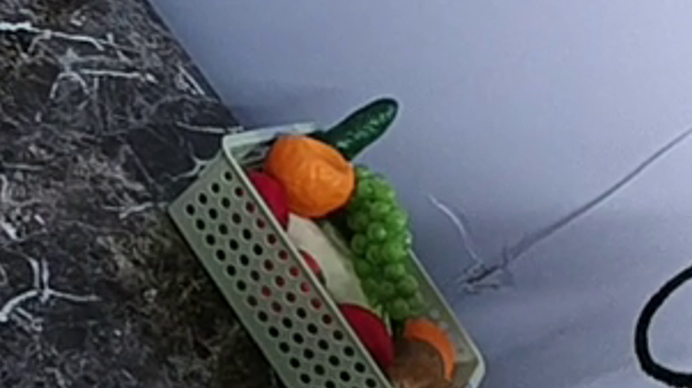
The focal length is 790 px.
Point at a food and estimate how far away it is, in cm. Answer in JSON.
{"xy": [309, 168], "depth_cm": 65.6}
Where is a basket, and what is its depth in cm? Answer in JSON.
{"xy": [237, 239], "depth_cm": 61.6}
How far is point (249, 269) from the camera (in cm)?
61.7
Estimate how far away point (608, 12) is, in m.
0.730
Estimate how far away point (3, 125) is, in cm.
55.3
